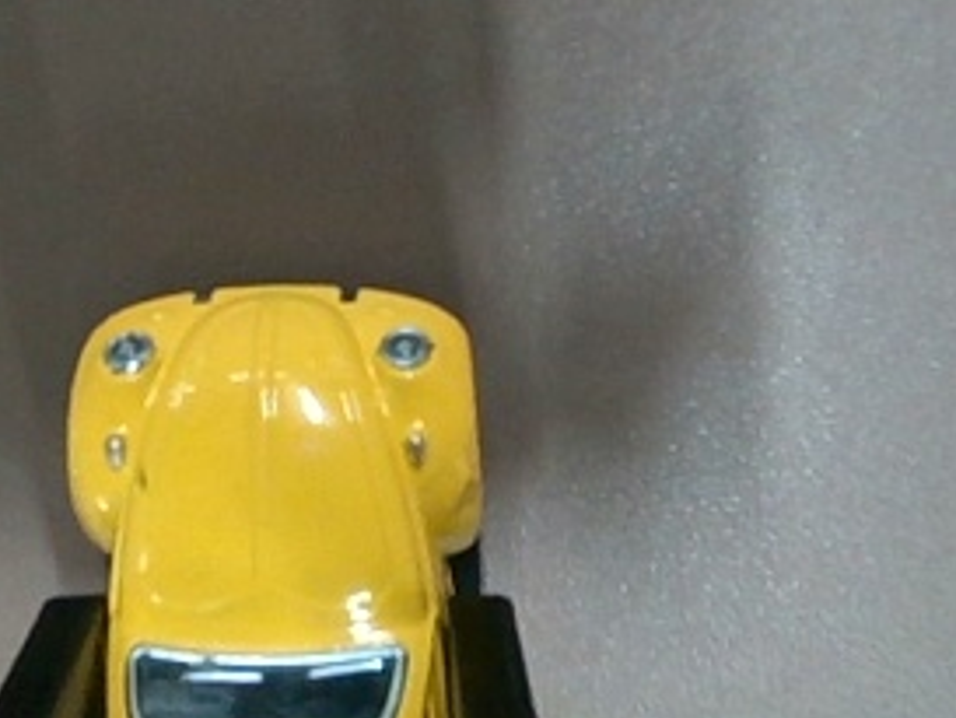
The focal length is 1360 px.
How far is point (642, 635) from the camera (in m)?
0.171
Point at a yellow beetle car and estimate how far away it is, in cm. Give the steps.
Position in the image: (271, 443)
Opposite edges: (110, 644), (442, 644)
Size in the image = 442 − 110 = 332 px
True size ≈ 3.3 cm
Distance from the camera = focal length × true size / size in the image = 1360 × 3.3 / 332 = 13.5 cm
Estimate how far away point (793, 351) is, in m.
0.163
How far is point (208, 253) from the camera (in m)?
0.165
